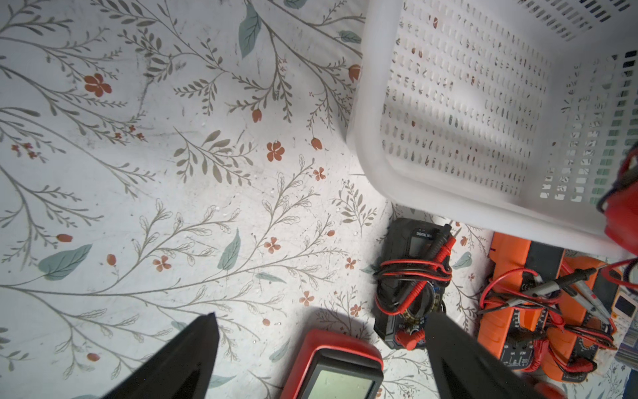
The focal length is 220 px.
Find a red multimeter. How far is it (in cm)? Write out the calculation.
Pixel: (337, 367)
Edge pixels: (293, 364), (382, 364)
Span in the image = 382 − 293 = 89 px
True span ≈ 8.9 cm
Depth = focal length × true span / span in the image = 220 × 8.9 / 89 = 22.0 cm
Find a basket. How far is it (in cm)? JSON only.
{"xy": [497, 90], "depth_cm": 26.5}
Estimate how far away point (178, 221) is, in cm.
18.0
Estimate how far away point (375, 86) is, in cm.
11.5
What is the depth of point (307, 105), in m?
0.203
